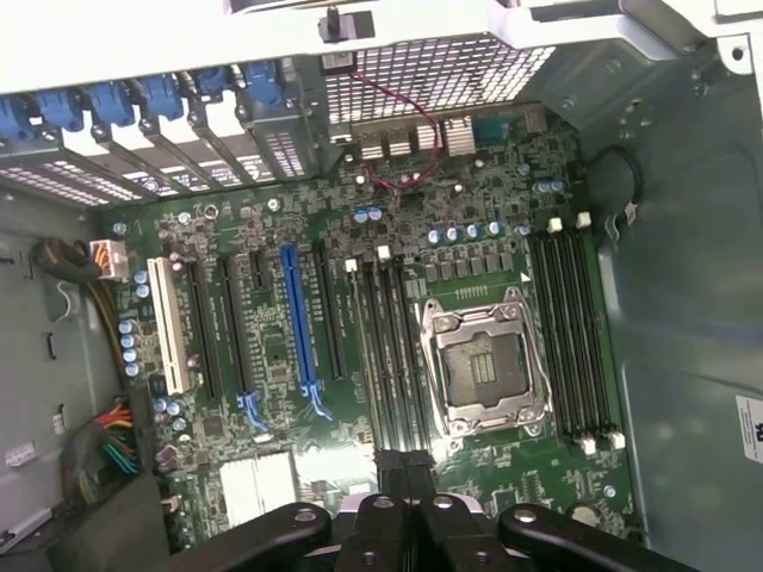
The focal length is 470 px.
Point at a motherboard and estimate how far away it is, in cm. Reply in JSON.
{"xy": [314, 324], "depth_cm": 31.3}
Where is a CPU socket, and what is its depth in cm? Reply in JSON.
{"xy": [489, 380], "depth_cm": 31.7}
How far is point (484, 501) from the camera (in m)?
0.319
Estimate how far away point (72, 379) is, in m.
0.261
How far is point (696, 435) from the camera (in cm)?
25.7
